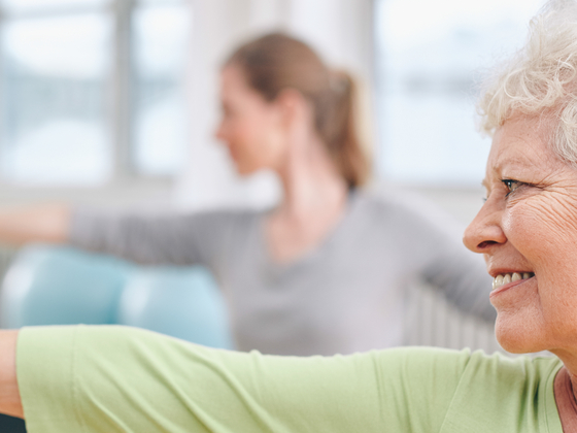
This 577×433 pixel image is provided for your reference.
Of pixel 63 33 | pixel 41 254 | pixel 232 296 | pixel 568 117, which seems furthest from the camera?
pixel 63 33

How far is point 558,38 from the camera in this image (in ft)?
3.06

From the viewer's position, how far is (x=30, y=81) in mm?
3109

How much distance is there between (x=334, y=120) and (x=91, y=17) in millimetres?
2006

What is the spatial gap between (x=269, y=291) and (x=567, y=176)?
100 cm

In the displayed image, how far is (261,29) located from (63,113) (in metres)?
1.05

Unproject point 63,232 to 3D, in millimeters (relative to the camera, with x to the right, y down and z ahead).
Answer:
(-537, 38, 2032)

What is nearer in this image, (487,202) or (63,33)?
(487,202)

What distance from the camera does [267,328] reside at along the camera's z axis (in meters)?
1.80

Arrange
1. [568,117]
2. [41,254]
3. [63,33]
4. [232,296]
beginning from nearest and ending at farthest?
1. [568,117]
2. [232,296]
3. [41,254]
4. [63,33]

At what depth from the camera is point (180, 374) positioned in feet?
3.29

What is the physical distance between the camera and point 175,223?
2.01 m

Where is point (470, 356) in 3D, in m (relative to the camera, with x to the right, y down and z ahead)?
(0.22, 0.17, 1.03)

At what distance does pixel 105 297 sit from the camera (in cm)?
286

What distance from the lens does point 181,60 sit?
3.90 m

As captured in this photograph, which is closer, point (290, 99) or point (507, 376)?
point (507, 376)

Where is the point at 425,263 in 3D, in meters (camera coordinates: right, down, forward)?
(0.28, 0.10, 1.77)

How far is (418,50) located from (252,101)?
1674 mm

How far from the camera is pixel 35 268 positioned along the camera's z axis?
2762 mm

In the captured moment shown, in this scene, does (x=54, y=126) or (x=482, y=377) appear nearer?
(x=482, y=377)

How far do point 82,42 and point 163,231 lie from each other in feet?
6.61

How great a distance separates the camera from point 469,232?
0.98 meters

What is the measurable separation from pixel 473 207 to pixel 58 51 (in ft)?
6.01
